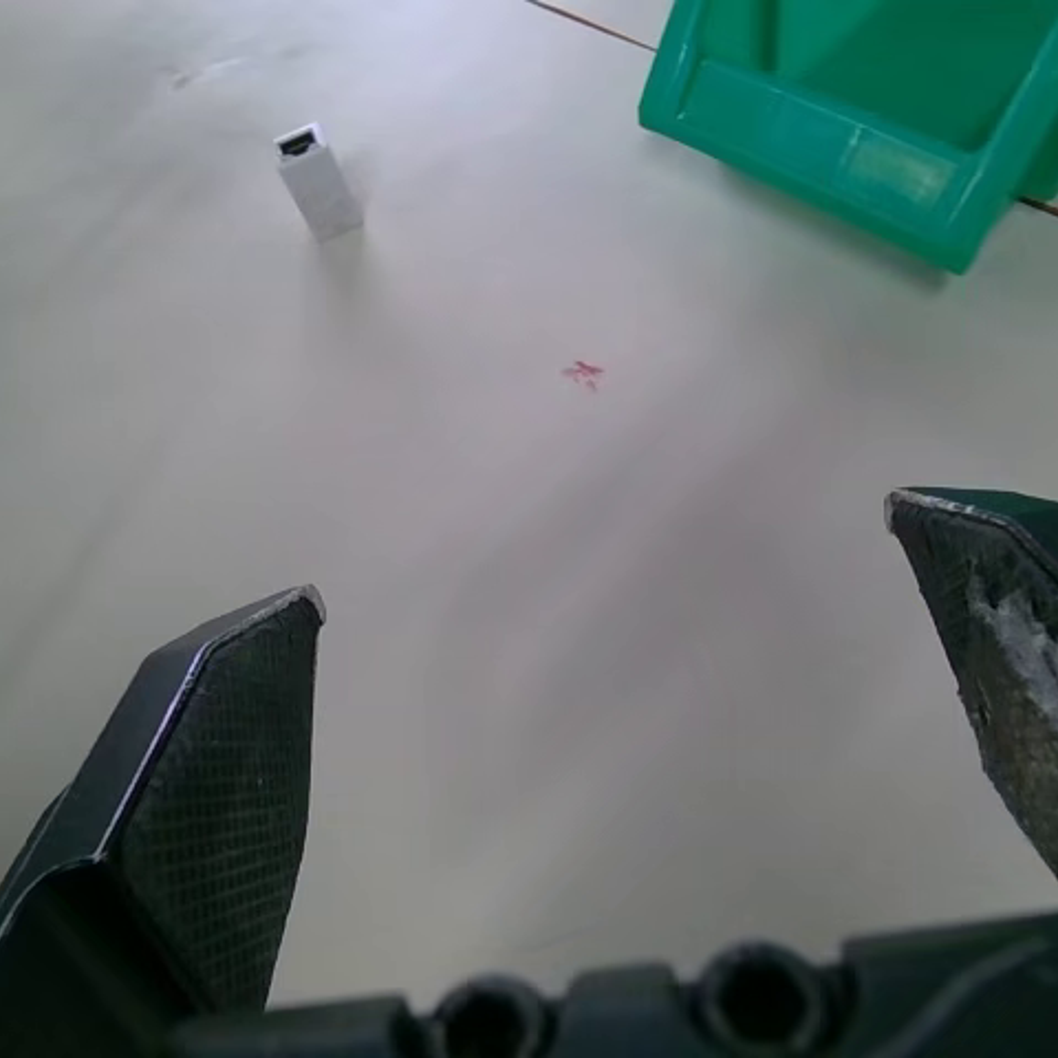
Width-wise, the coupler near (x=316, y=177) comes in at 0.020 m.
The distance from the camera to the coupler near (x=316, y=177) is 0.300 m.
